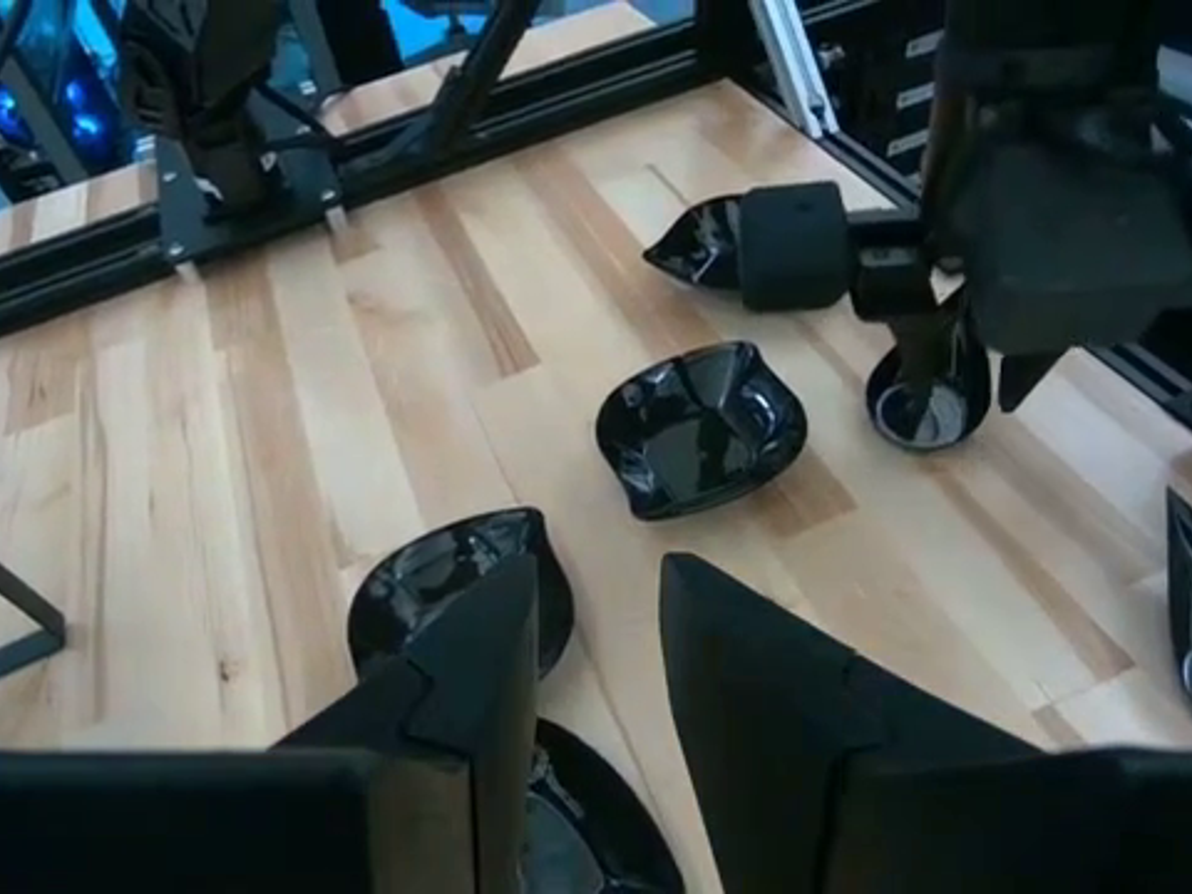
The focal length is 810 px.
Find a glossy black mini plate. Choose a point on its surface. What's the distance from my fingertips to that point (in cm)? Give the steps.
Where the fingertips would meet: pixel (603, 596), depth: about 11.0 cm
Glossy black mini plate: pixel (704, 420), depth: about 36.0 cm
Forward = object depth - fingertip depth = 36.0 - 11.0 = 25.0 cm
Right of the fingertips: about 6.8 cm
Down from the fingertips: about -3.4 cm
Total distance = sqrt(forward^2 + right^2 + down^2) = sqrt(25.0^2 + 6.8^2 + (-3.4)^2) = 26.1 cm
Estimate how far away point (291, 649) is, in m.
0.349
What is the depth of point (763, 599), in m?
0.090
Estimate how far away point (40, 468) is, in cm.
45.3
